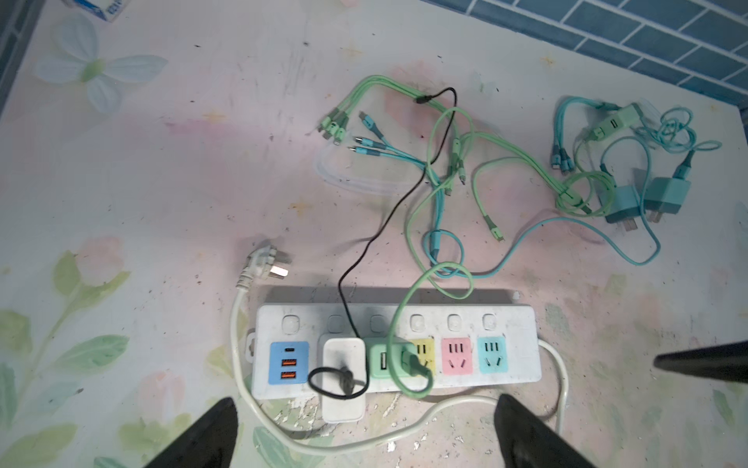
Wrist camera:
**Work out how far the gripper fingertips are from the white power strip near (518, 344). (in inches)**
about 10.4 inches

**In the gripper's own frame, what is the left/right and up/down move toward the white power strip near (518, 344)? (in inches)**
right by 6.9 inches; down by 4.9 inches

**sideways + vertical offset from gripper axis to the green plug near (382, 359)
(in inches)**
right by 0.7 inches; down by 3.1 inches

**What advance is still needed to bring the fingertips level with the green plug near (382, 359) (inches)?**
about 3.7 inches

